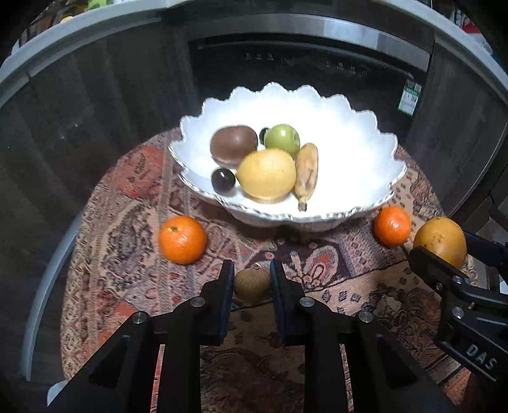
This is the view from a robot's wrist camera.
Input: Suppose a sound pulse were emitted from the camera. Which would it hit later, the small brownish fruit near <253, 284> or the lemon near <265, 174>?
Output: the lemon
Input: To keep a tool well away from the lemon, on which side of the orange near <182, 237> should it wait, right or left in the image?
Output: left
Input: If the arm must stay on the far side of the orange near <182, 237> from the lemon, which side of the orange near <182, 237> should it be on, left or right?
Output: left
Input: If a function returns true when its first argument is farther from the camera, does `check(the small brownish fruit near <253, 284>, the lemon)` return true?
Output: no
